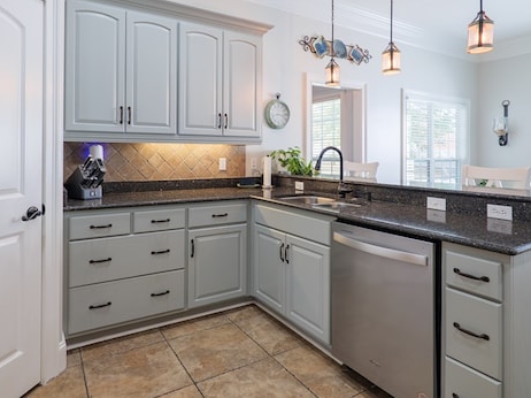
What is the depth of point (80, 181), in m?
2.55
